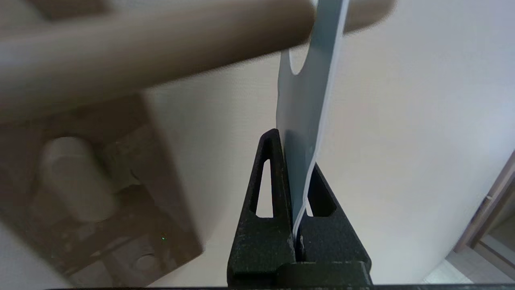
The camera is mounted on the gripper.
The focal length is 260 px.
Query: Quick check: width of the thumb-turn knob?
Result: Approximately 2.3 centimetres
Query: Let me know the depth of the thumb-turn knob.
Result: Approximately 11.6 centimetres
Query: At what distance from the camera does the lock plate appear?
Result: Approximately 13.1 centimetres
